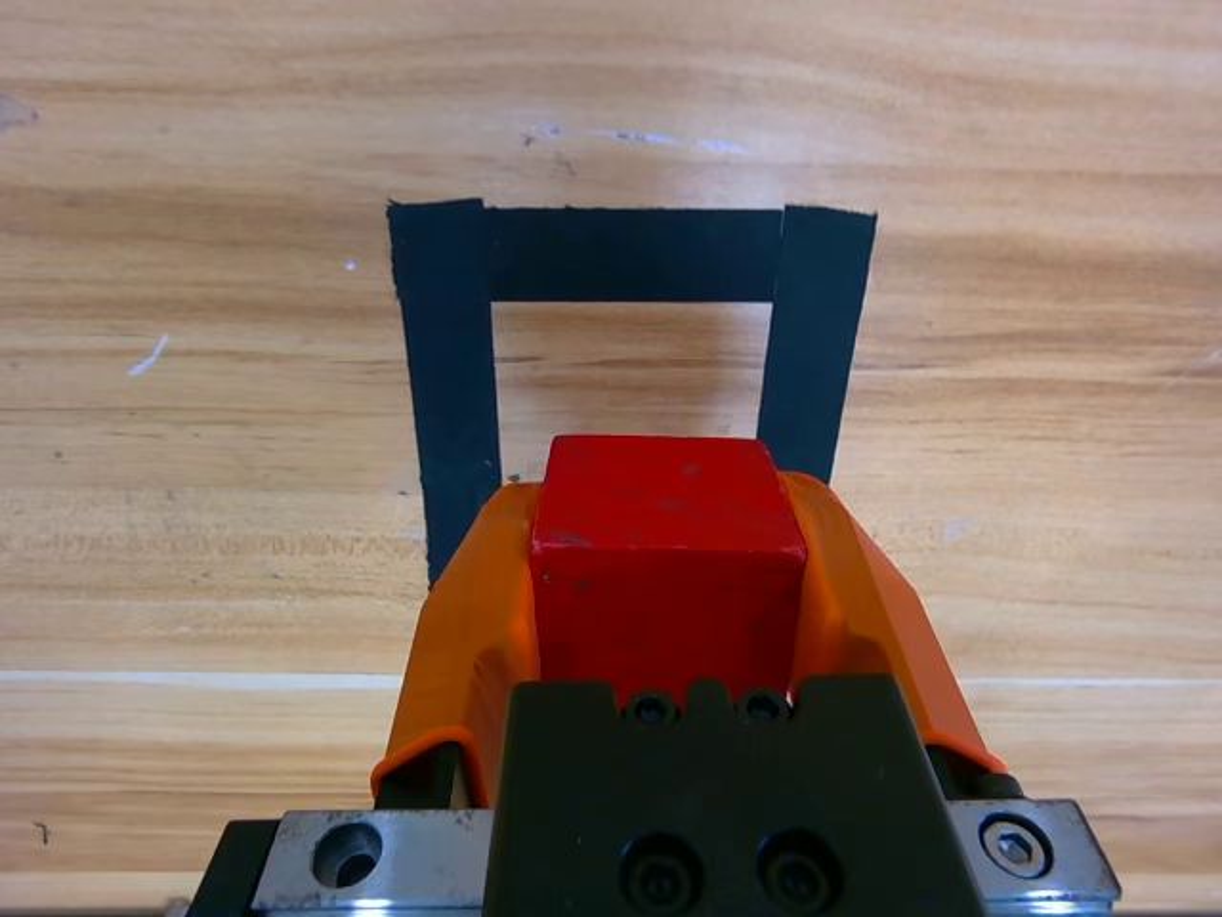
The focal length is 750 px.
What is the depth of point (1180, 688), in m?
0.22
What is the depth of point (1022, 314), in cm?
16.8
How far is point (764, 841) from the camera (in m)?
0.07
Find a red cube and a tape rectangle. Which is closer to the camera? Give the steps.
Red cube: pixel (667, 558), depth ≈ 11.1 cm
Tape rectangle: pixel (461, 383), depth ≈ 17.5 cm
Comparison: 11.1 < 17.5
Answer: red cube
